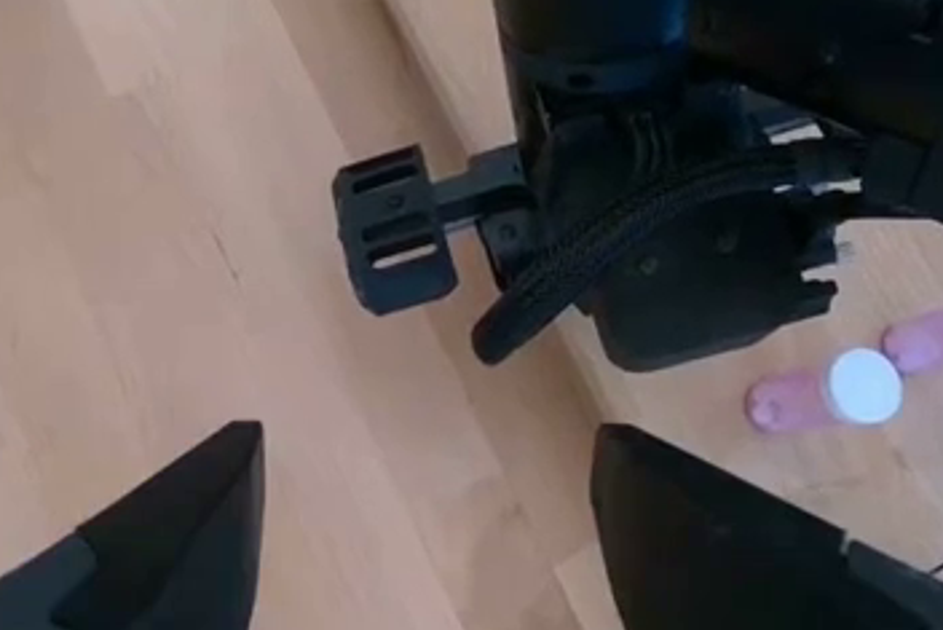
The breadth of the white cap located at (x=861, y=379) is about 3 cm.
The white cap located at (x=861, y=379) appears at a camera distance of 30 cm.
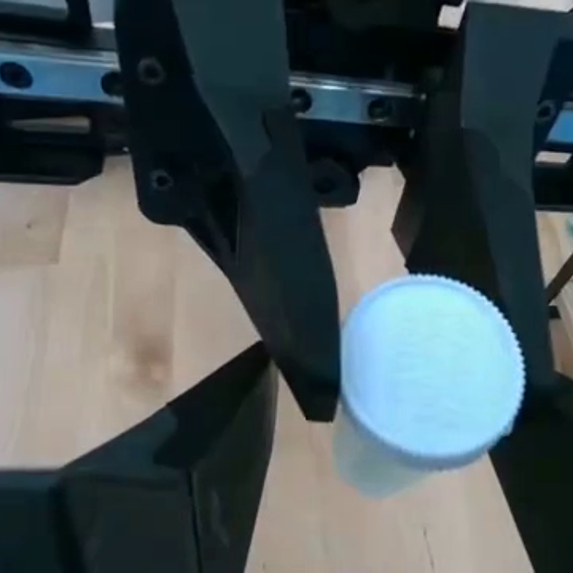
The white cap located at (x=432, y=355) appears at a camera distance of 7 cm.
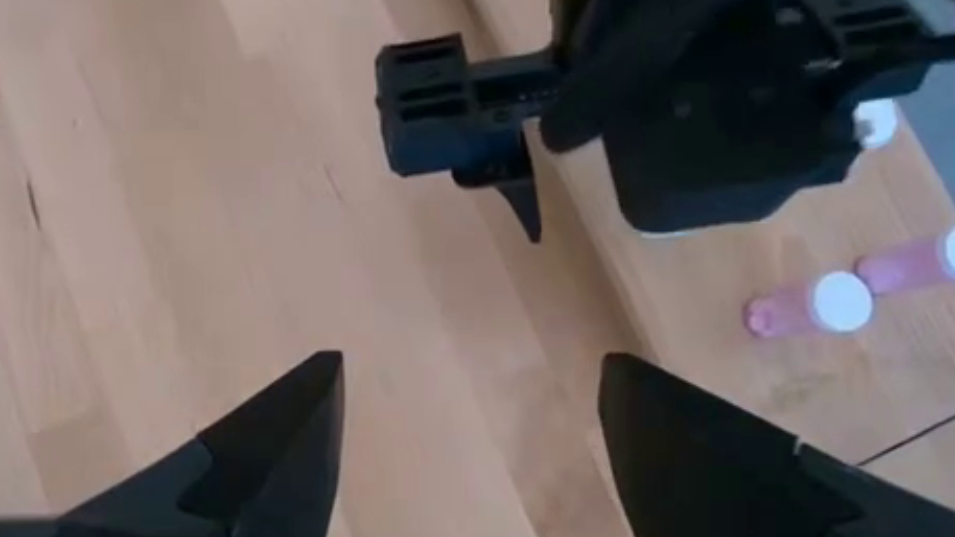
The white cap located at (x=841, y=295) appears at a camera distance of 29 cm.
